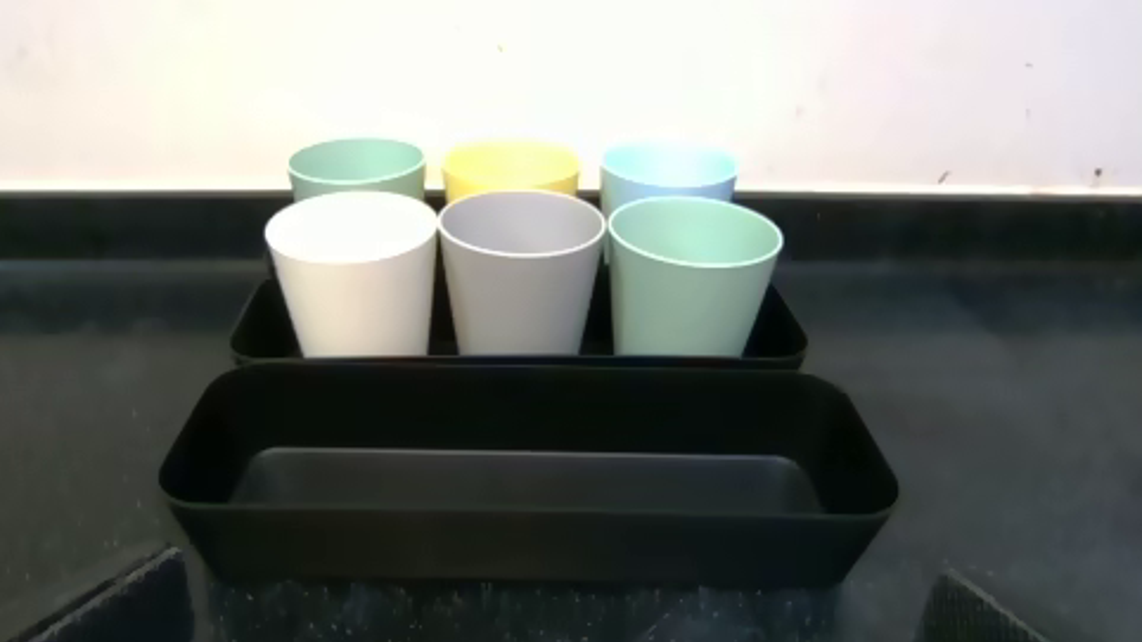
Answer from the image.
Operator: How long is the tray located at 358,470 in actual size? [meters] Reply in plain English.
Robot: Physically, the tray located at 358,470 is about 0.267 meters in length.
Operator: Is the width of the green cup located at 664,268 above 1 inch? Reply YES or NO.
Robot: YES.
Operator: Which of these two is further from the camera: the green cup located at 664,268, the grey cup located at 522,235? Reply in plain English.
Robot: Between the green cup located at 664,268 and the grey cup located at 522,235, the object deeper in the scene is the grey cup.
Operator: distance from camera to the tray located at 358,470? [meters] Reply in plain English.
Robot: Seen from the camera, the tray located at 358,470 lies at a depth of 0.338 meters.
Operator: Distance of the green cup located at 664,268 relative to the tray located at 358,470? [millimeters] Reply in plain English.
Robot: Going straight from the tray located at 358,470 to the green cup located at 664,268 covers 157 millimeters.
